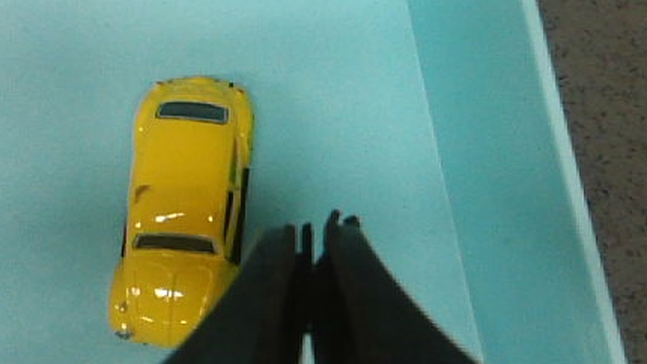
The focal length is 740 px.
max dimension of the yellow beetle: 10 cm.
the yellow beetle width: 5 cm.
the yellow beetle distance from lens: 27 cm.
